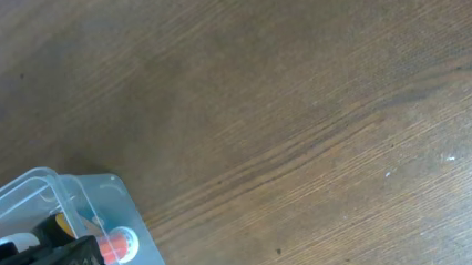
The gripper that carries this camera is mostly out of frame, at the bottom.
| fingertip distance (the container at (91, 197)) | 28.6 cm |
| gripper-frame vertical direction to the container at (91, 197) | down |
